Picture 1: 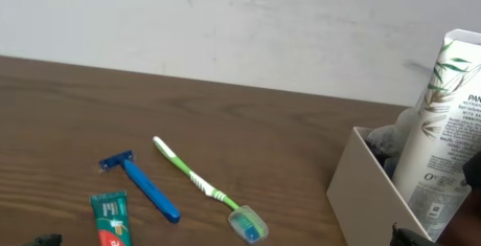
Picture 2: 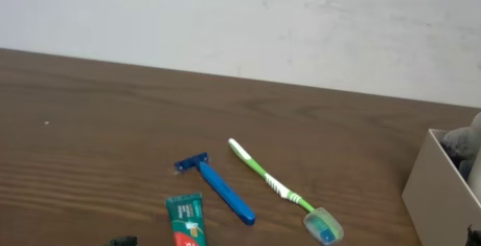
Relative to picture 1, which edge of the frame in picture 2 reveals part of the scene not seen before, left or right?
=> left
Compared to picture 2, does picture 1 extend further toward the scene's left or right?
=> right
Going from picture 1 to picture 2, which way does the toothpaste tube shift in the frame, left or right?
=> right
